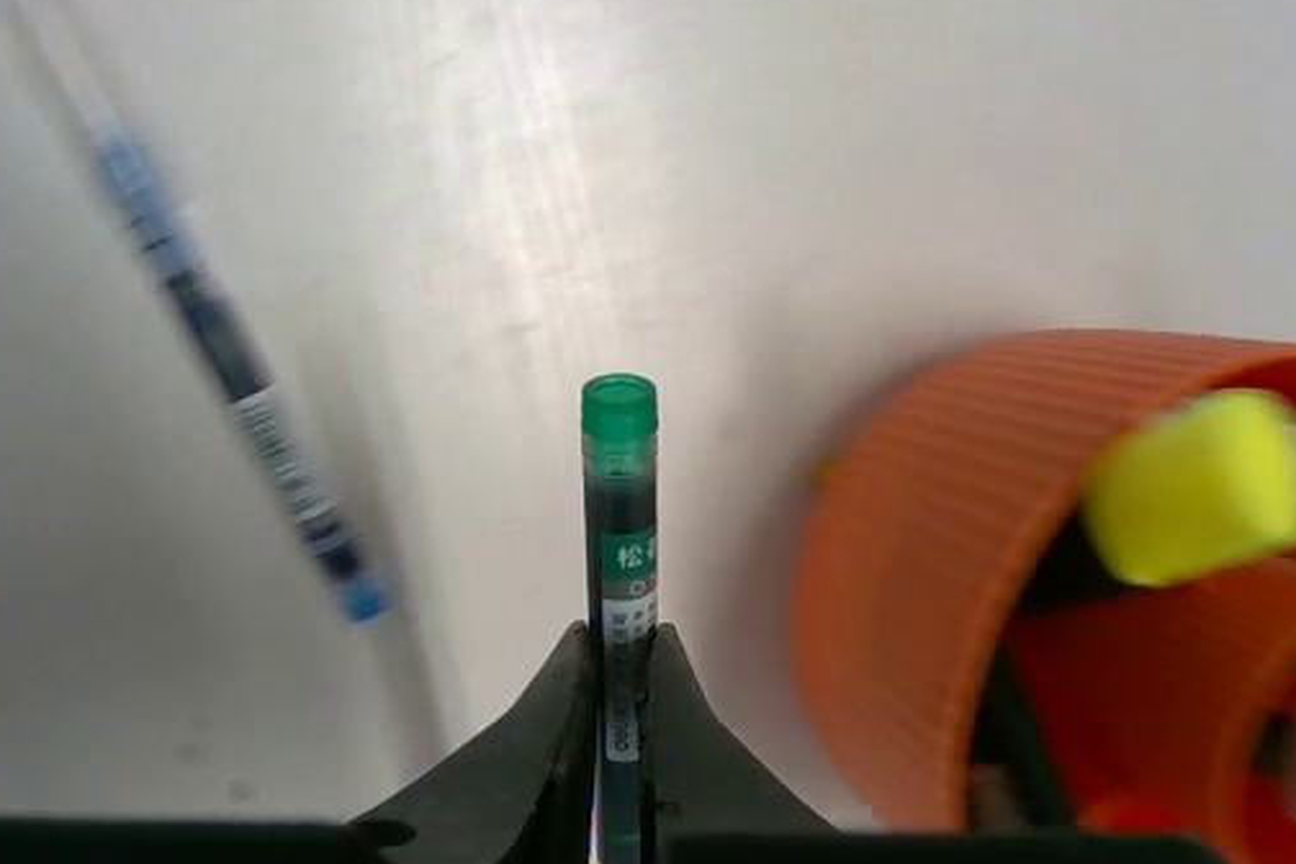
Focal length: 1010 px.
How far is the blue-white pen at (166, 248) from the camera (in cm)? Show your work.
Actual span ≈ 13.8 cm
Edge pixels: (39, 6), (361, 619)
Span in pixels = √((361 - 39)² + (619 - 6)²) = 692 px
Depth = focal length × actual span / span in pixels = 1010 × 13.8 / 692 = 20.1 cm
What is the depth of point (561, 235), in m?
0.234
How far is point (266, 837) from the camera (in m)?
0.033
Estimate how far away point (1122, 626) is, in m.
0.209
